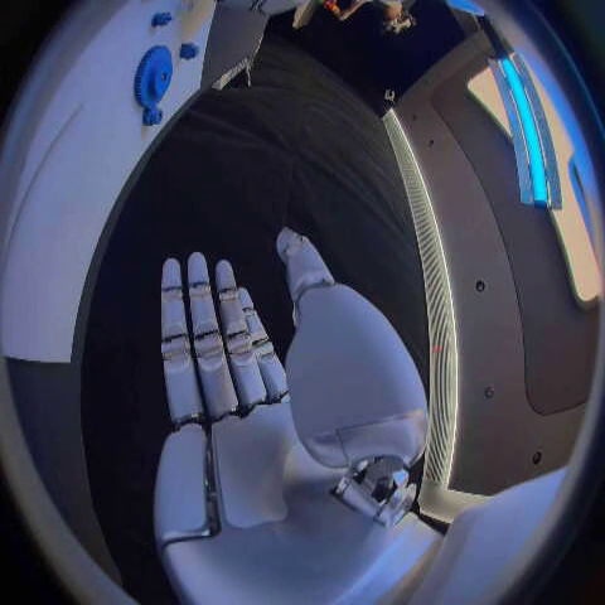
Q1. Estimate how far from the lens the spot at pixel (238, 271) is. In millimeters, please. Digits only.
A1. 491

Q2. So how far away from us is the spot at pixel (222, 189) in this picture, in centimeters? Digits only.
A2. 50.6

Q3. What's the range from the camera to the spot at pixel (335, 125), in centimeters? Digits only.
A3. 102.9

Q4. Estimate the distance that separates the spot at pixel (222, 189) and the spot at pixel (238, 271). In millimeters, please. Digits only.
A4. 254

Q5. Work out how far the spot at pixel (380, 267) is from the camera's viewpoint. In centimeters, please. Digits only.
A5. 86.0

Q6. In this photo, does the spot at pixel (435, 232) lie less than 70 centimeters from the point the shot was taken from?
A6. no

